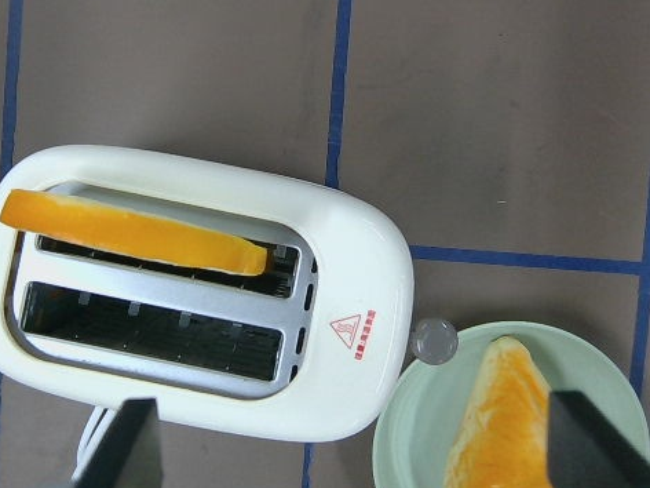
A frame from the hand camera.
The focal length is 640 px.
My fingers vs the white two-slot toaster at (x=288, y=354): how far apart, left to right? Tell me briefly.
Should be 1.9 centimeters to the left.

